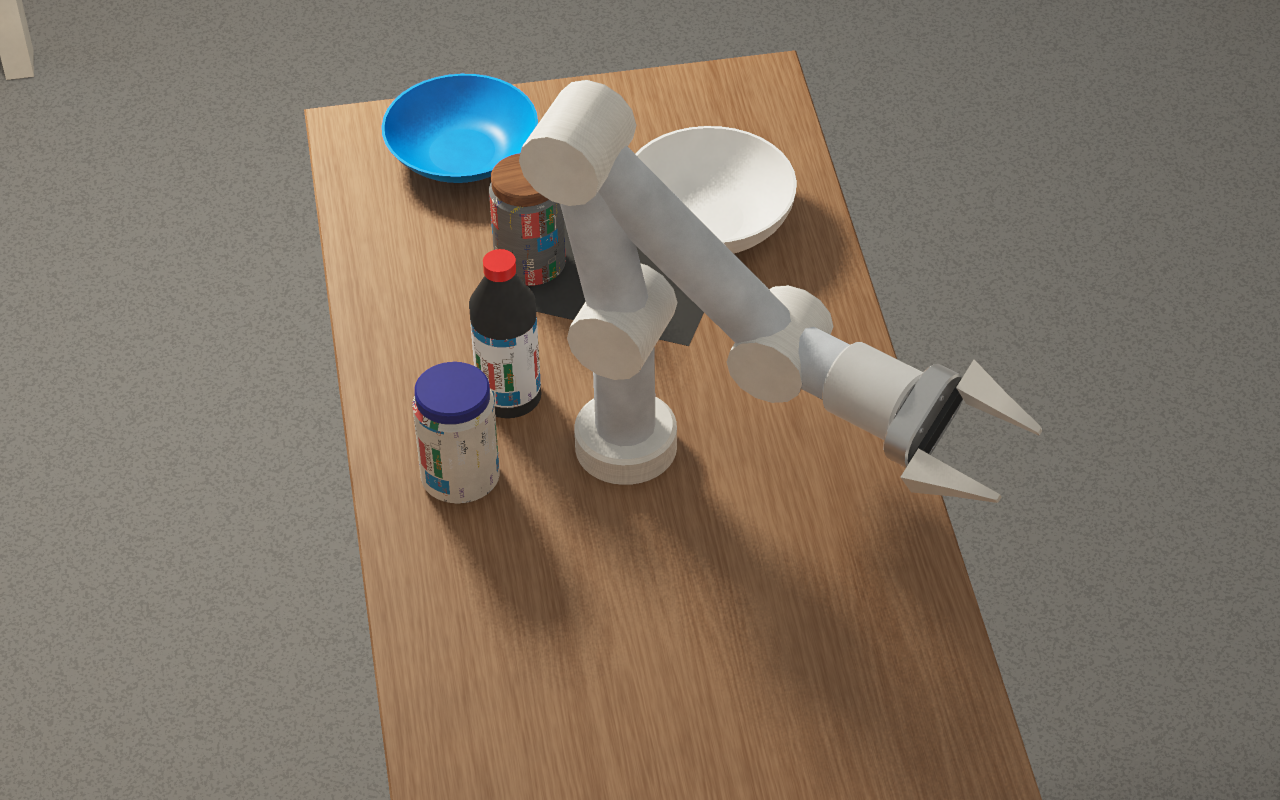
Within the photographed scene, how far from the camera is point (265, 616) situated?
138.09 inches

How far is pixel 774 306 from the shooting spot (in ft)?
7.808

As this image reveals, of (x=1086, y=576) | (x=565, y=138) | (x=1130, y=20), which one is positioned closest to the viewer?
(x=565, y=138)

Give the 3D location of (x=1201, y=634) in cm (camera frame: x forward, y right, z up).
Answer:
(346.3, 73.1, -30.5)

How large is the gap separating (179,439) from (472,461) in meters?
1.394

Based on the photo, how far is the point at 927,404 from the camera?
232.1 cm

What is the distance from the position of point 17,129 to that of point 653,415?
2.038 m

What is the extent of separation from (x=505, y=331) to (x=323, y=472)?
1.275 metres

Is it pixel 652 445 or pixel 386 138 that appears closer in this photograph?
pixel 652 445

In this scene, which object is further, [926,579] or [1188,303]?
[1188,303]

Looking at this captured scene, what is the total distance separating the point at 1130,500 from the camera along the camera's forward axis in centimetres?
362.3

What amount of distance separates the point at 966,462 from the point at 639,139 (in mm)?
1036

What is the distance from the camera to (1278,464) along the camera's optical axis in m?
3.664

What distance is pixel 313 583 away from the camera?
11.630 ft

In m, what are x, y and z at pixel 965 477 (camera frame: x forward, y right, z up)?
(2.304, 0.282, -0.067)

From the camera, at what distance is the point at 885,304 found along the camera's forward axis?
3890 mm

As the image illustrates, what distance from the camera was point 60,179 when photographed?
4.106 metres
